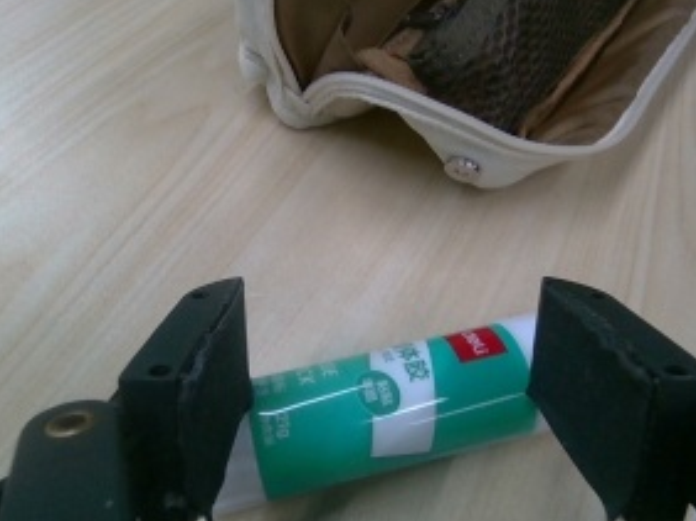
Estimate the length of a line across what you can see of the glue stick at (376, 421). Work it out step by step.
Physical size ≈ 2.5 cm
Opposite edges: (360, 355), (388, 471)
Size in pixels = √((388 − 360)² + (471 − 355)²) = 119 px
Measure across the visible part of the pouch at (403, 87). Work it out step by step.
Physical size ≈ 13.5 cm
Opposite edges: (265, 87), (657, 87)
Size in pixels = 657 − 265 = 392 px
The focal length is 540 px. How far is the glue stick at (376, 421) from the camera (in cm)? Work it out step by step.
Depth = focal length × physical size / size in pixels = 540 × 2.5 / 119 = 11.3 cm
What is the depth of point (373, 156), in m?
0.18
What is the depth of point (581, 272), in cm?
15.6
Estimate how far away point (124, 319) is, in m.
0.14
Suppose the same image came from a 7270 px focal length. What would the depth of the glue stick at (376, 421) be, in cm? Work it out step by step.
Depth = focal length × physical size / size in pixels = 7270 × 2.5 / 119 = 152.7 cm
